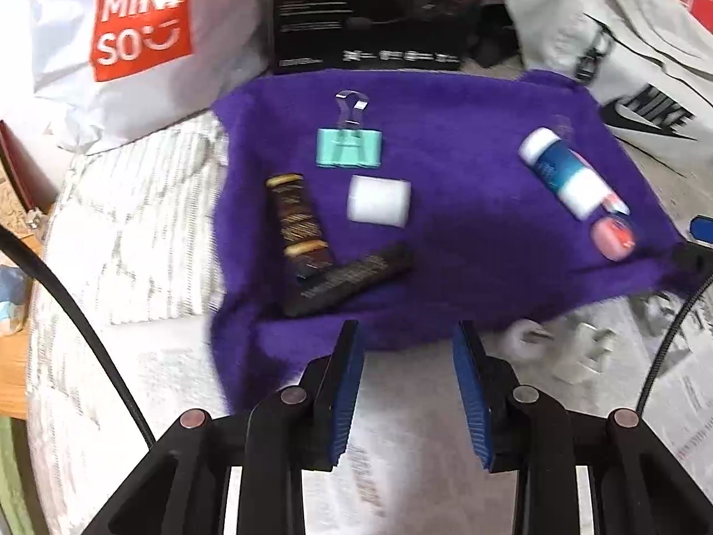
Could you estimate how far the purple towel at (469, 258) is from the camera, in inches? Around 8.5 inches
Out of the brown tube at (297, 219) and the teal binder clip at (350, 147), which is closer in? The brown tube
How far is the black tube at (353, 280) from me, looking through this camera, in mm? Around 180 millimeters
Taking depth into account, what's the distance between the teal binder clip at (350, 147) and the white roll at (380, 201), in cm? Around 6.2 centimeters
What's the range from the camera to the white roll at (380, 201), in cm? Around 19.7 centimeters
